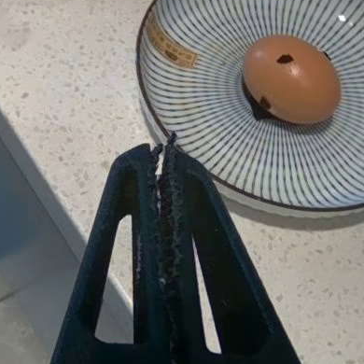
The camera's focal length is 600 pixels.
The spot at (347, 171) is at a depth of 359 millimetres.
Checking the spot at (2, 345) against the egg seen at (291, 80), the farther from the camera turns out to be the spot at (2, 345).
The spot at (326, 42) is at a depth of 401 millimetres.
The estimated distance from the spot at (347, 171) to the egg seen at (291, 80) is 64 millimetres.
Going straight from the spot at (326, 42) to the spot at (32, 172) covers 203 millimetres.
